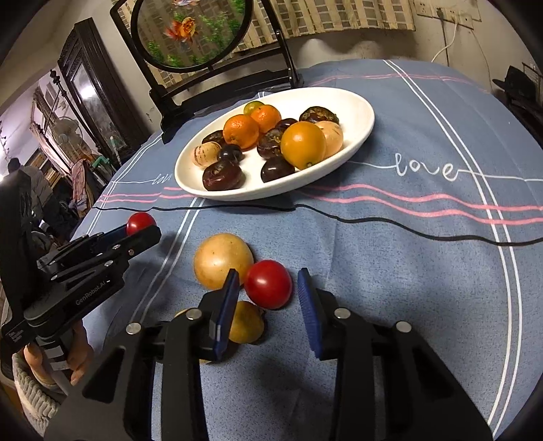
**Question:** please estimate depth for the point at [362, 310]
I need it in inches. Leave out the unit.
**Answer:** 4.2

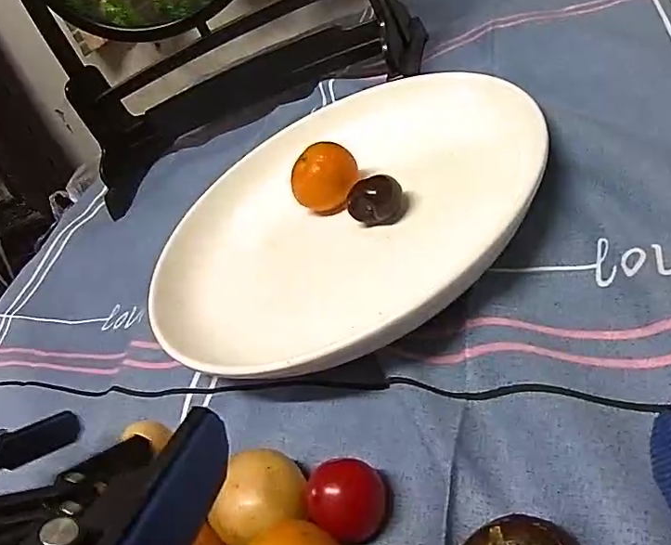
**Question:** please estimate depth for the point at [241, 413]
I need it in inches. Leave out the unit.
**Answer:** 11.1

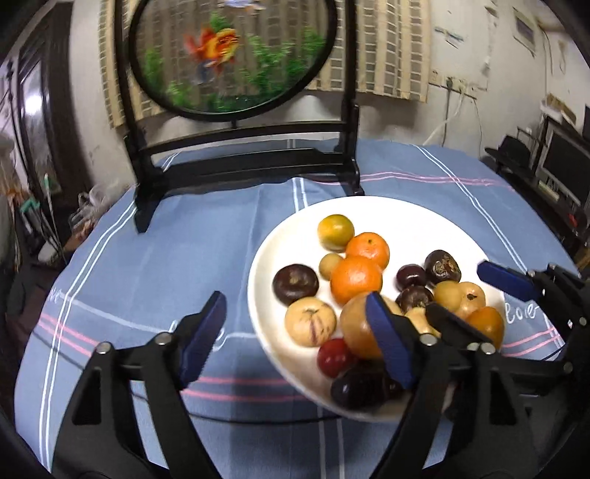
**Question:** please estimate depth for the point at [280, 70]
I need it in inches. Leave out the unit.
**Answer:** 9.9

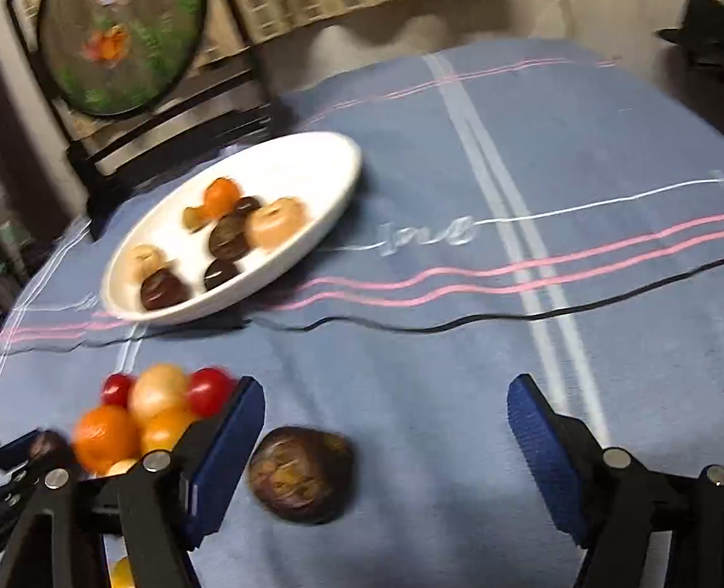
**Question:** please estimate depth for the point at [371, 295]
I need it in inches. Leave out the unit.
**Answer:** 8.8

